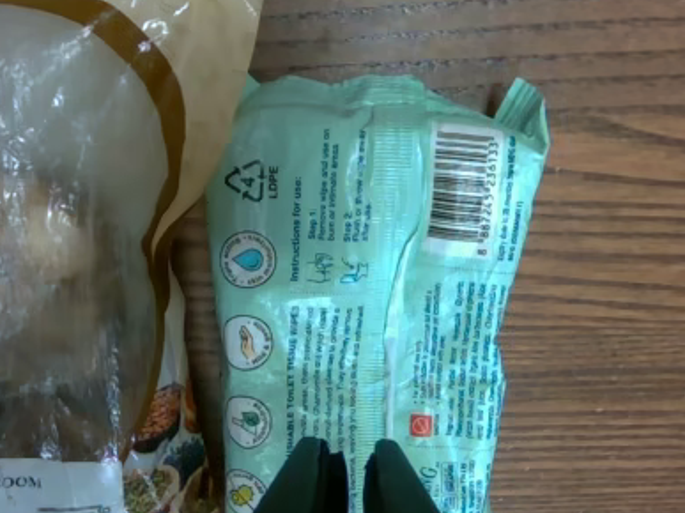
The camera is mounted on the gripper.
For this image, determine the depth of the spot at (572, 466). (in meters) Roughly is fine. 0.18
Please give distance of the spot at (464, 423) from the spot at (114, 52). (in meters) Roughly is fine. 0.11
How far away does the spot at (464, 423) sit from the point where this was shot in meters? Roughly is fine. 0.14
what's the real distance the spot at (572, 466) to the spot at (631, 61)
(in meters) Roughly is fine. 0.12
